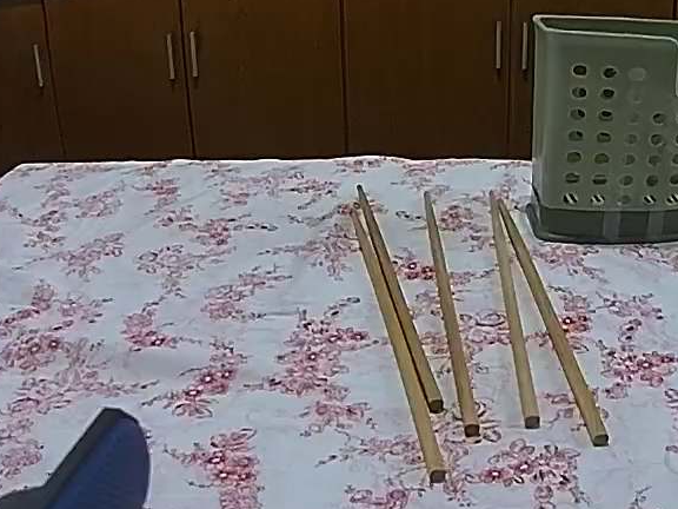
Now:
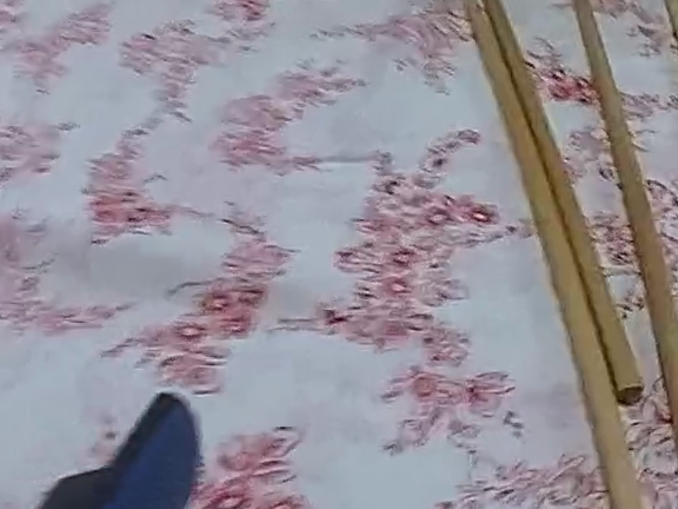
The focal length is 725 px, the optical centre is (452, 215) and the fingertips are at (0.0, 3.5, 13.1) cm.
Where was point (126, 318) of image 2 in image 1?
[155, 387]
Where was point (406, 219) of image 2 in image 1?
[315, 340]
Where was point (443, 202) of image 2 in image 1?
[336, 331]
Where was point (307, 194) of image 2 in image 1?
[258, 331]
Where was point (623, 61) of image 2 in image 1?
[455, 256]
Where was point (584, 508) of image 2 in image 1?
[408, 456]
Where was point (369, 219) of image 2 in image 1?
[294, 341]
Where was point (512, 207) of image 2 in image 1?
[377, 332]
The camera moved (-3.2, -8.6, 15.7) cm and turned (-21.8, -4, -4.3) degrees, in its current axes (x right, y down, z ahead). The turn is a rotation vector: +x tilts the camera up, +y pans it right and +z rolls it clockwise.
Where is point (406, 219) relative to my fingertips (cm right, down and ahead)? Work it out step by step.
In image 1: (315, 340)
Lens distortion: small
Corrected for the turn = (315, 340) rotated by (21.8, 4, 4.3) degrees = (368, 52)
Parallax in y = 52 − 219 = -167 px
Pixels from centre = 52 − 215 = -163 px
Depth = (focal length × move down − pixels from centre × move ahead) / parallax = (725 × (-8.6) − (-163) × 15.7) / (-167) = (-6235 − (-2559.1)) / (-167) = -3675.9 / (-167) = 22.0 cm
Right of the camera = (x − centre x) × depth / focal length = (406 − 452) × 22.0 / 725 = -1.4 cm
Down from the camera = (y − centre y) × depth / focal length = (219 − 215) × 22.0 / 725 = 0.1 cm
Offset = (right, down, depth) − fingertips = (-1.4, 0.1, 22.0) − (0.0, 3.5, 13.1) = (-1.4, -3.4, 8.9) cm
Would closing now pinch that exact spot? no
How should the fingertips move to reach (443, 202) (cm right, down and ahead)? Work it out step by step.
In image 1: (336, 331)
Lens distortion: small
Corrected for the turn = (336, 331) rotated by (21.8, 4, 4.3) degrees = (389, 45)
Parallax in y = 45 − 202 = -157 px
Pixels from centre = 45 − 215 = -170 px
Depth = (focal length × move down − pixels from centre × move ahead) / parallax = (725 × (-8.6) − (-170) × 15.7) / (-157) = (-6235 − (-2669)) / (-157) = -3566 / (-157) = 22.7 cm
Right of the camera = (x − centre x) × depth / focal length = (443 − 452) × 22.7 / 725 = -0.3 cm
Down from the camera = (y − centre y) × depth / focal length = (202 − 215) × 22.7 / 725 = -0.4 cm
Offset = (right, down, depth) − fingertips = (-0.3, -0.4, 22.7) − (0.0, 3.5, 13.1) = (-0.3, -3.9, 9.6) cm
Would closing now pinch that exact spot? no
